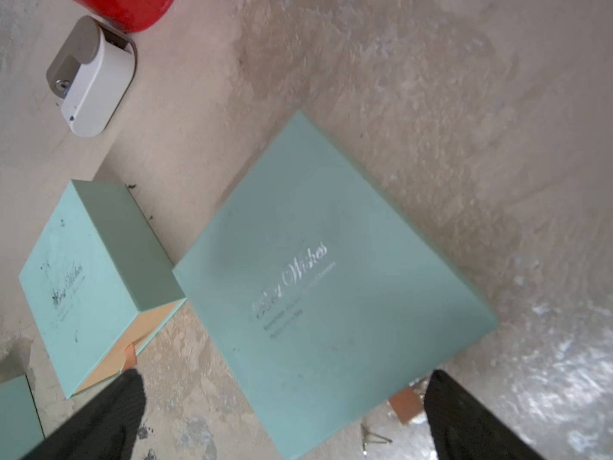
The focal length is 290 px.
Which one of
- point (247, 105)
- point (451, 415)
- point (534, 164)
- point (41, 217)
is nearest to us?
point (451, 415)

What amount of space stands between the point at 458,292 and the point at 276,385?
7.5 centimetres

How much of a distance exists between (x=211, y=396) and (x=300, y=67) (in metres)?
0.18

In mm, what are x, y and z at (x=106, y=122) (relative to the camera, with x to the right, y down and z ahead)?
(-146, -73, 199)

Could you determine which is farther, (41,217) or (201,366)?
(41,217)

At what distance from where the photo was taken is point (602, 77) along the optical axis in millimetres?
107

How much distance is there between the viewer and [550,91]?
0.367ft

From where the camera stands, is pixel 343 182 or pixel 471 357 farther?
pixel 471 357

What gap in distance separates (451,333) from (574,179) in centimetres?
7.1

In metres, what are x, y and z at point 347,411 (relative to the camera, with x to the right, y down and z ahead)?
(0.014, 0.060, 0.105)

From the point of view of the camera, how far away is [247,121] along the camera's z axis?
159 mm

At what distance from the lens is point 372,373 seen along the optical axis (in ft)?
0.33

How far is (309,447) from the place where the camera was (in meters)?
0.11

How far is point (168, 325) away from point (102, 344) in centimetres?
3.9

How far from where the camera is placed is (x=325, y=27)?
0.14 metres

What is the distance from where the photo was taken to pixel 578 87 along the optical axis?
0.11 m

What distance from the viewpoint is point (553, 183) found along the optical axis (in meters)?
0.11

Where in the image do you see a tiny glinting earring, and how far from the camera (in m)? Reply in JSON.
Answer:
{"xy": [372, 437], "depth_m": 0.140}
